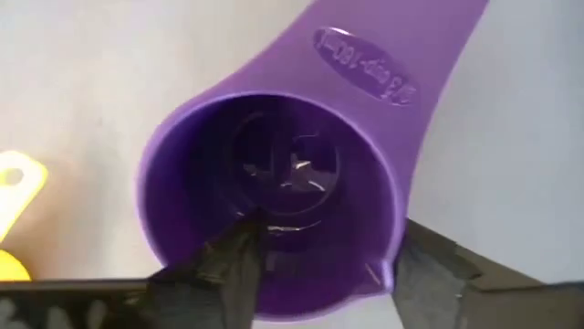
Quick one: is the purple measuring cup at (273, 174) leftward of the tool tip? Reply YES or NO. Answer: YES.
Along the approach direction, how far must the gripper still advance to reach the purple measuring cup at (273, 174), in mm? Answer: 29mm ahead.
